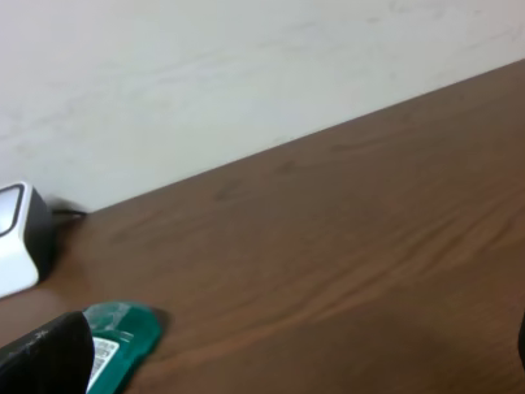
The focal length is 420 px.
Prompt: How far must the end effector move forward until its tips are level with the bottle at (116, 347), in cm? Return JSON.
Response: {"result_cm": 16.7}

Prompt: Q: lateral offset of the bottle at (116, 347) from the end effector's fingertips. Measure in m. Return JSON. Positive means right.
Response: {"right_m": -0.137}

